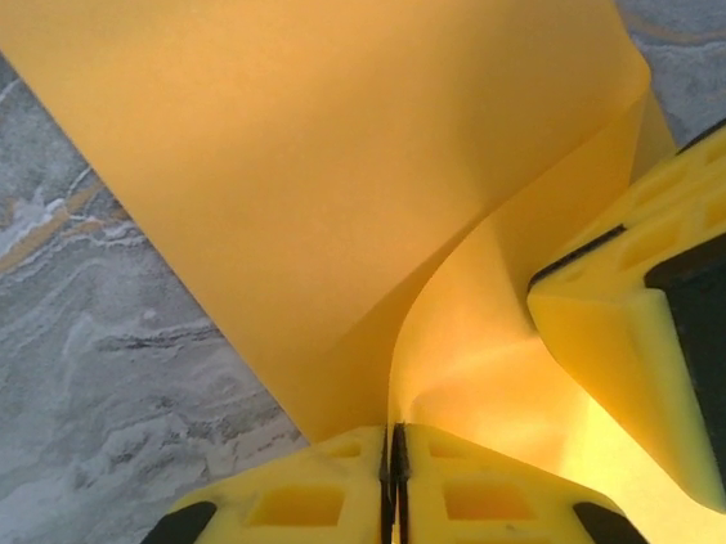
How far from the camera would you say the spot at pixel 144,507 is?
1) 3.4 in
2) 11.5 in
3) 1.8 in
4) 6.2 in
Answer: 1) 3.4 in
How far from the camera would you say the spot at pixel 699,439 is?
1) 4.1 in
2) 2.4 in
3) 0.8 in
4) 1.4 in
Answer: 2) 2.4 in
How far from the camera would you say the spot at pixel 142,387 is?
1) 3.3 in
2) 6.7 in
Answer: 1) 3.3 in
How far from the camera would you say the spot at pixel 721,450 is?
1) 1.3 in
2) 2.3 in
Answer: 2) 2.3 in
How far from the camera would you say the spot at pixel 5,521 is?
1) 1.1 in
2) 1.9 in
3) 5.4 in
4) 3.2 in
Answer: 4) 3.2 in
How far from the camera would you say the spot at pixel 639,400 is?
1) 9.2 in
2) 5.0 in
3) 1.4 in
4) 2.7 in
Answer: 4) 2.7 in
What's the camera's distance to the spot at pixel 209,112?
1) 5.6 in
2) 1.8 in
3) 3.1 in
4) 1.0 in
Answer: 3) 3.1 in
